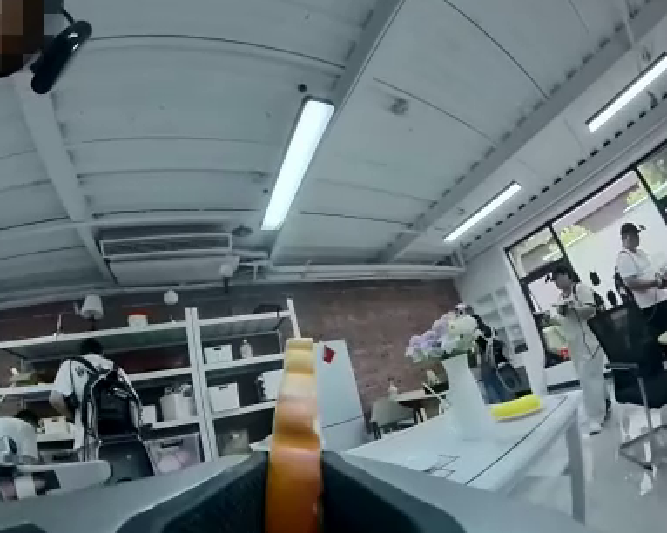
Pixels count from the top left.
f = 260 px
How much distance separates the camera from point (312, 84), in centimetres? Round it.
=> 174 cm
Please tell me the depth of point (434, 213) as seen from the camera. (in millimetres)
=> 3478 mm
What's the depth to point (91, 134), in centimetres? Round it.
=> 137 cm
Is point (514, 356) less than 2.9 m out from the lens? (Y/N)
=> N
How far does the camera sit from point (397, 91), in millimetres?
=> 1959 mm
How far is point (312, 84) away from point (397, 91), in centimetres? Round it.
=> 67 cm
